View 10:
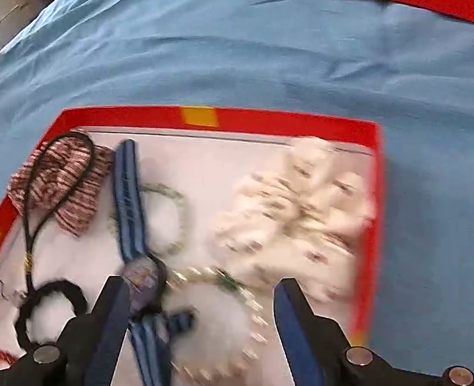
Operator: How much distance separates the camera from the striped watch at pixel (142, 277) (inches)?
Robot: 7.2
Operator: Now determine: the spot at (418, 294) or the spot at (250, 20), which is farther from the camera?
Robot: spot at (250, 20)
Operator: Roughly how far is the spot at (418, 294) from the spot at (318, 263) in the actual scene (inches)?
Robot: 2.8
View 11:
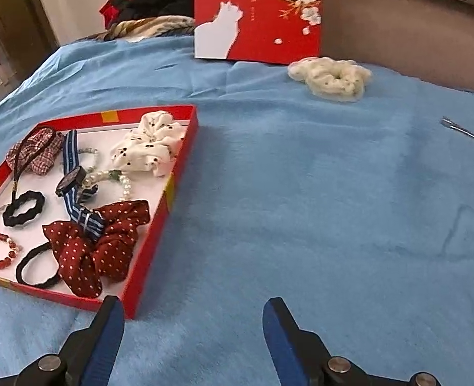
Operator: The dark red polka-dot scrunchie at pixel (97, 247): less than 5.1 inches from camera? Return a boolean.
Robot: False
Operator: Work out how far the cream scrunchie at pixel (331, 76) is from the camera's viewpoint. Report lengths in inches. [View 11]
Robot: 16.4
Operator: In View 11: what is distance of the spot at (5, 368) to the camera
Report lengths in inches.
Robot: 6.8
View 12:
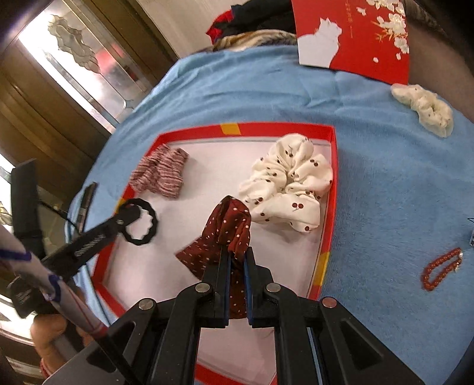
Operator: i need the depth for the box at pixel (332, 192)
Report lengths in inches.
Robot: 5.3
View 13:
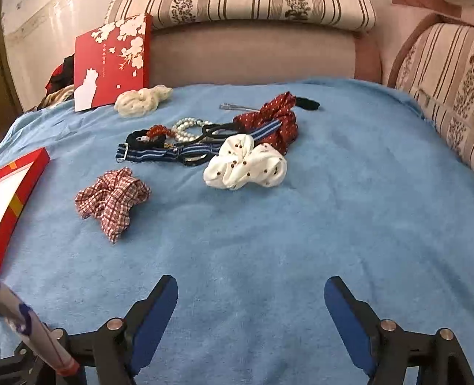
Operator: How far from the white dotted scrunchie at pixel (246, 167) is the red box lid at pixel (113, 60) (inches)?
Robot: 19.9
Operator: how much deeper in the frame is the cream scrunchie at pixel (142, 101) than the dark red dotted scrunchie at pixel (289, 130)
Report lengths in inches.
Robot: 5.1
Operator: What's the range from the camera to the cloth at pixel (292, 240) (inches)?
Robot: 7.5
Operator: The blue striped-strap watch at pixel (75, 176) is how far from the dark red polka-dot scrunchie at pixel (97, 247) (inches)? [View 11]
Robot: 4.4
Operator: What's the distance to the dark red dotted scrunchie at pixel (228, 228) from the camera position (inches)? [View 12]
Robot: 4.1
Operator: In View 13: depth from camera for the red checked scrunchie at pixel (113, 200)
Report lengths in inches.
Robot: 7.4
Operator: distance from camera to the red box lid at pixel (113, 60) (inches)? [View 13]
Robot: 16.9
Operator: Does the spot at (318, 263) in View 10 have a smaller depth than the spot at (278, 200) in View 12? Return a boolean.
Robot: False
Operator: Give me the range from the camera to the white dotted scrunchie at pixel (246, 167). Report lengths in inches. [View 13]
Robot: 7.8
